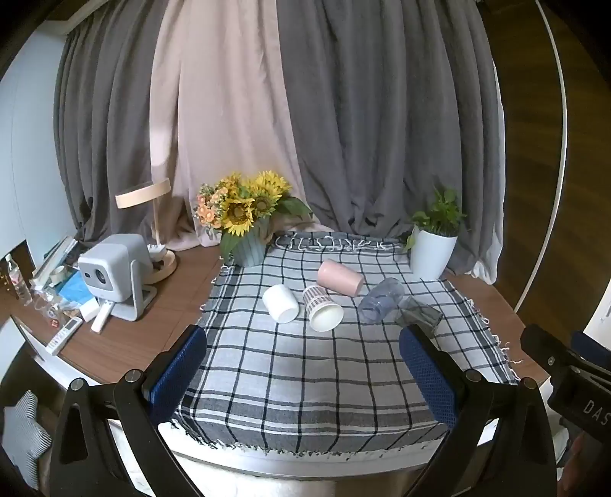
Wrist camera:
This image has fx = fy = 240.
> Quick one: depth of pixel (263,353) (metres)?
0.432
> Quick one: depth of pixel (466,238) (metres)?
0.630
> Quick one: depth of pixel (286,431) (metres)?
0.295
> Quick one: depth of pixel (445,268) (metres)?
0.707
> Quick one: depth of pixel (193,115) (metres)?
0.570
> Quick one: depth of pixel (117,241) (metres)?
0.457
